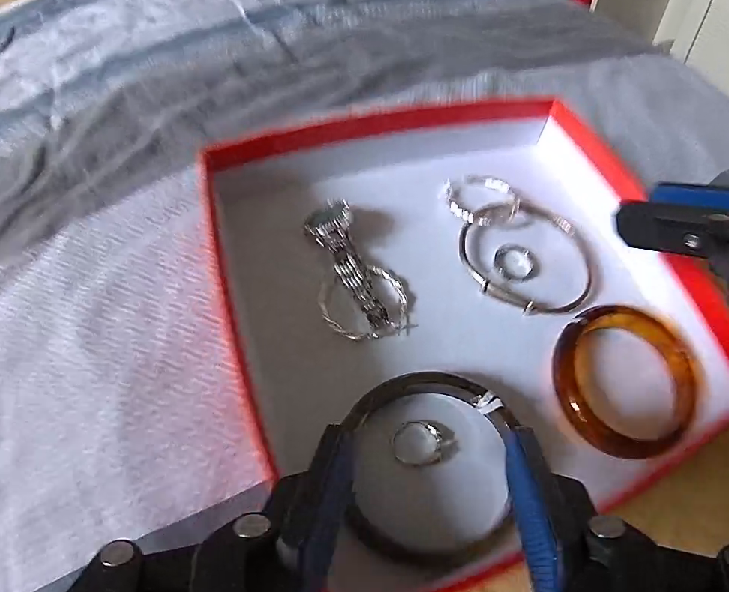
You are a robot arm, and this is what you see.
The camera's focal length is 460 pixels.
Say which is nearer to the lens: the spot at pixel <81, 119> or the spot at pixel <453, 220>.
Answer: spot at pixel <453, 220>
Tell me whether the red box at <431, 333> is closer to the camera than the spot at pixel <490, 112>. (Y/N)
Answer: Y.
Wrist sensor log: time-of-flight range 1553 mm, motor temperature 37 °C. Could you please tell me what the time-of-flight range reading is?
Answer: It is 1553 mm.
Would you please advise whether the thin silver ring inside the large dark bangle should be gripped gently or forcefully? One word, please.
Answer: Gently
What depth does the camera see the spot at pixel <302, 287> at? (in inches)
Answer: 8.2
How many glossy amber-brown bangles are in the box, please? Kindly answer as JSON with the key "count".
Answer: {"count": 1}
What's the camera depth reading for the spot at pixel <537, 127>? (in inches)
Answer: 10.3
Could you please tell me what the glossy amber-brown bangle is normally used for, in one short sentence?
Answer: It is worn around the wrist as jewellery.
